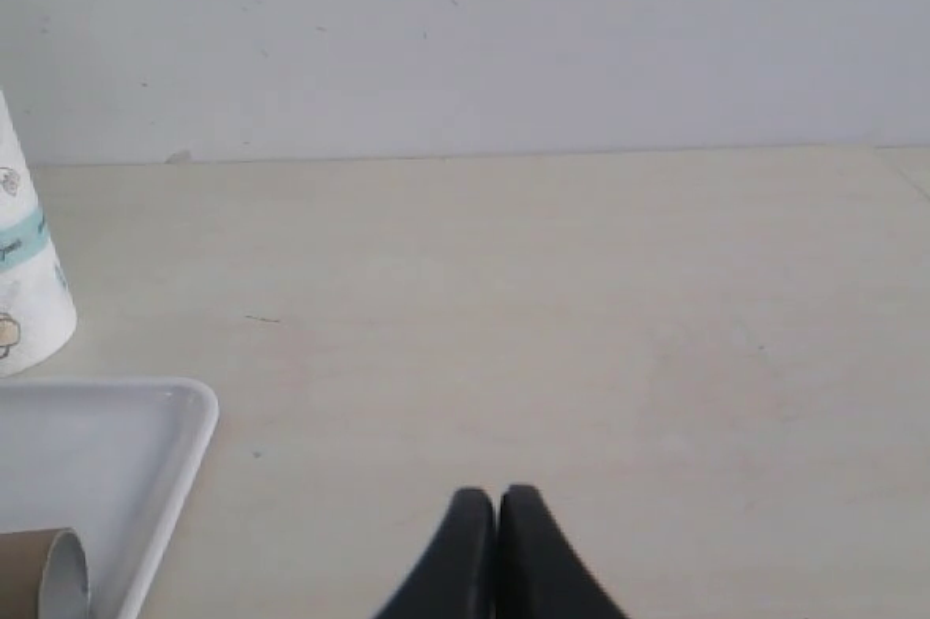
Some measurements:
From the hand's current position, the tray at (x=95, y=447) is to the left.
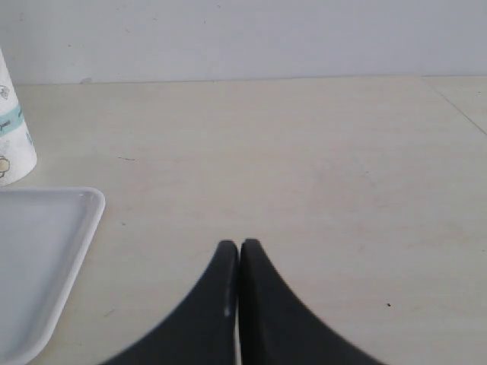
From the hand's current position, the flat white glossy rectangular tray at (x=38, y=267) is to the left.
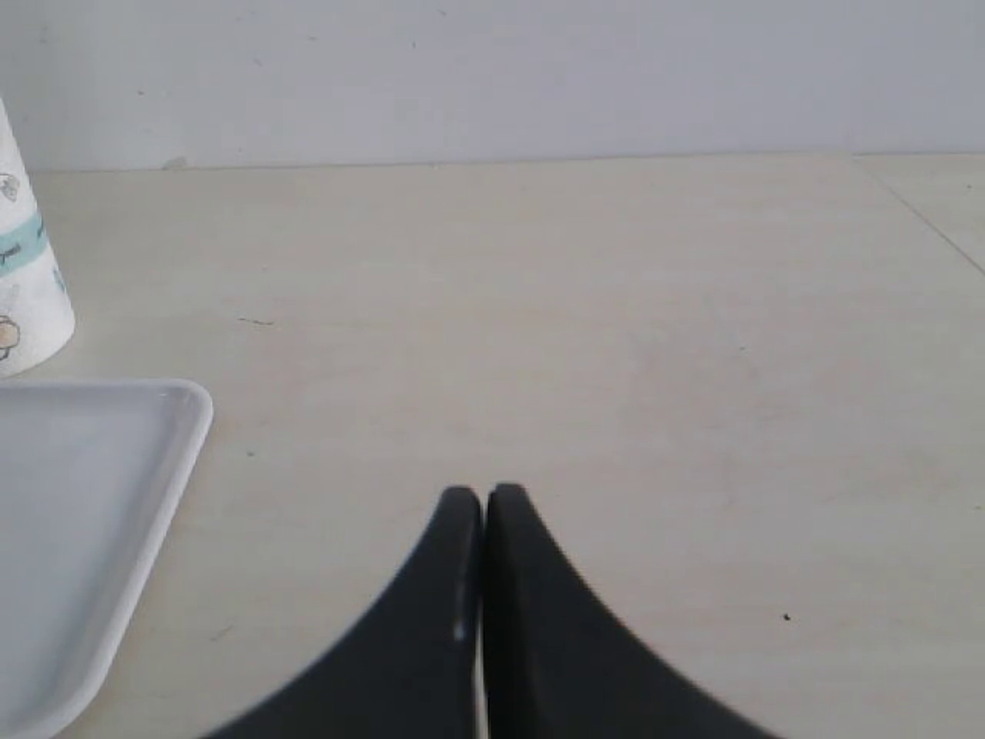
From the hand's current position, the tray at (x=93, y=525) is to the left.
